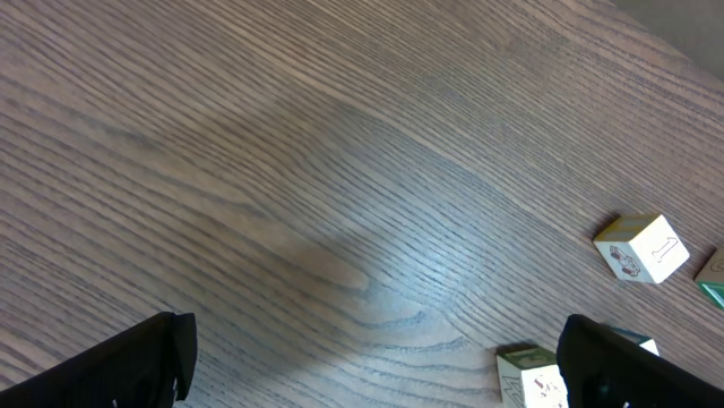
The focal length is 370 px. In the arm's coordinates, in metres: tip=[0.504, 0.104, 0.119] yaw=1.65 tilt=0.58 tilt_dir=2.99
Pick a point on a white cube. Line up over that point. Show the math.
White cube: at (639, 244)
Spot straight below the gripper: (330, 284)
Offset right in the image ~ 0.177 m
Offset up in the image ~ 0.024 m
Image right, in the arm's axes = (cos(yaw), sin(yaw)) = (cos(1.65), sin(1.65)) = (-0.079, 0.997)
Image up, in the arm's axes = (-sin(yaw), cos(yaw)) = (-0.997, -0.079)
Move = offset right * image right + offset up * image up = 0.177 * (-0.079, 0.997) + 0.024 * (-0.997, -0.079) = (-0.038, 0.175) m
New position = tip + move = (0.504, 0.104) + (-0.038, 0.175) = (0.466, 0.279) m
Distance to move = sqrt((-0.038)**2 + 0.175**2) = 0.179 m
Lined up to begin with (within 0.02 m)? 0.179 >= 0.02, so no
